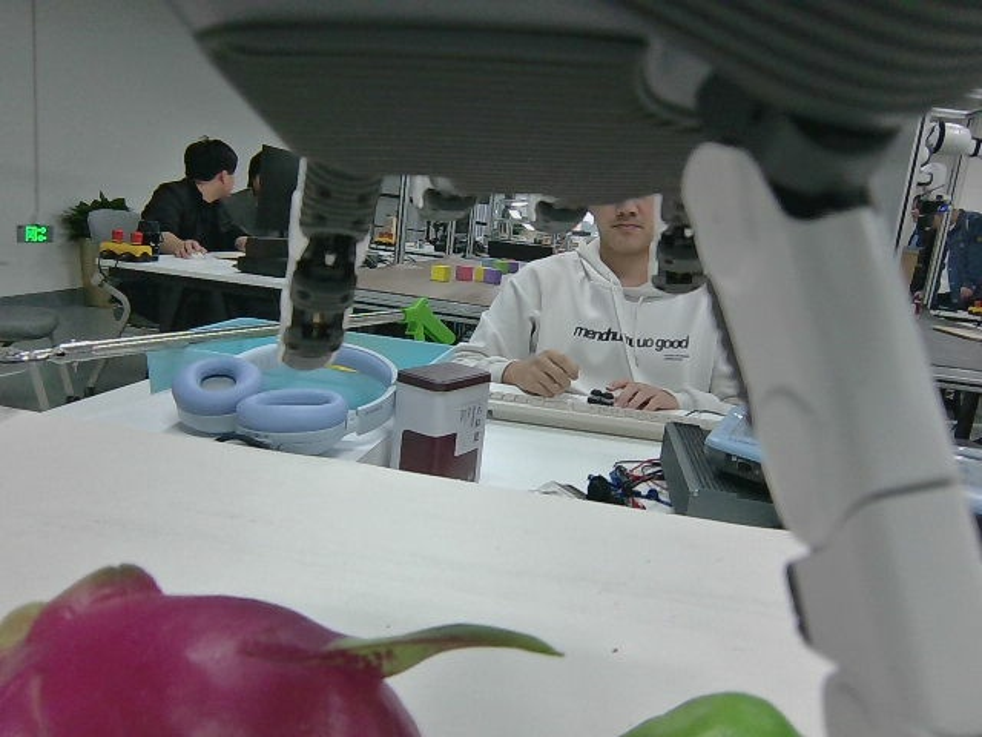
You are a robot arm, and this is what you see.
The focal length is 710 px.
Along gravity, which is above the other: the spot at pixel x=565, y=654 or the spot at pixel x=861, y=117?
The spot at pixel x=861, y=117
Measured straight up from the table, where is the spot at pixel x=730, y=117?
About 21.1cm
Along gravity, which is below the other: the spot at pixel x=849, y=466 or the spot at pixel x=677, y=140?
The spot at pixel x=849, y=466
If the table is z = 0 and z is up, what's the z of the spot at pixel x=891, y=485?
About 17.8cm
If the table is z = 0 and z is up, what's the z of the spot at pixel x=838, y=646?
About 16.0cm
